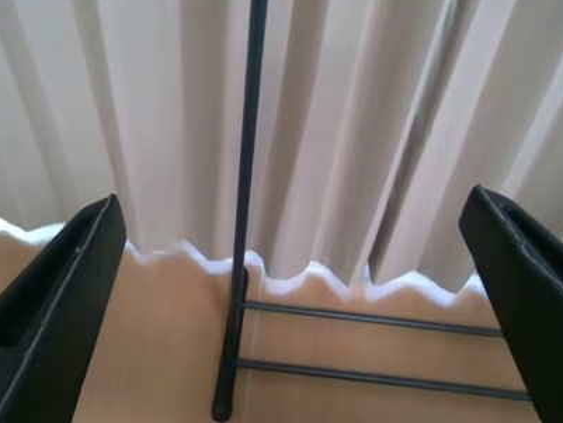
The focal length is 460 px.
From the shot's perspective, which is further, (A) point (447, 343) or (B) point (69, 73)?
(A) point (447, 343)

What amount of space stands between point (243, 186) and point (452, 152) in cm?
46.2

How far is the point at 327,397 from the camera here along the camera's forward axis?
3.156ft

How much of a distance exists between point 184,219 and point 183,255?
113 mm

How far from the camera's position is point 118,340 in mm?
1008

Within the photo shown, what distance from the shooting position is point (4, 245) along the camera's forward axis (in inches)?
48.62

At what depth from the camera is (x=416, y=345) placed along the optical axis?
3.592 feet

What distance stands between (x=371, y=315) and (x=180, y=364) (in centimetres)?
47.6

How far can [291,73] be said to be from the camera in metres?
0.88

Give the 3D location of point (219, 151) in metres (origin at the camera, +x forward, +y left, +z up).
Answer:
(0.999, 0.135, 0.131)

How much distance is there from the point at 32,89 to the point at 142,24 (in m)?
0.30

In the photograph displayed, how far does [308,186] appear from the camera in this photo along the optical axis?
1028mm

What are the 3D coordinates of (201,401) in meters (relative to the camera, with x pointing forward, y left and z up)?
(0.917, 0.164, -0.385)

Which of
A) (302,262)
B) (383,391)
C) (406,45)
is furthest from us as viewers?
(302,262)

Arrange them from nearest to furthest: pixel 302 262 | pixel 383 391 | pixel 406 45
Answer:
pixel 406 45 → pixel 383 391 → pixel 302 262

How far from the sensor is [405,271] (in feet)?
3.94

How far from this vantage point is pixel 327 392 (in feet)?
3.18

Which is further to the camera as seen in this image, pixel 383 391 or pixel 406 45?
pixel 383 391

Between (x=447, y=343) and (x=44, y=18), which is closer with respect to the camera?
(x=44, y=18)

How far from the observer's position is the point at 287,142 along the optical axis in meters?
0.96

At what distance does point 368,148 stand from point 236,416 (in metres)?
0.60

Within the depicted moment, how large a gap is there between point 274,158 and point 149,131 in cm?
27.4

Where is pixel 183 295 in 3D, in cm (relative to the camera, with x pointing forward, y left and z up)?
(112.7, 24.5, -20.8)
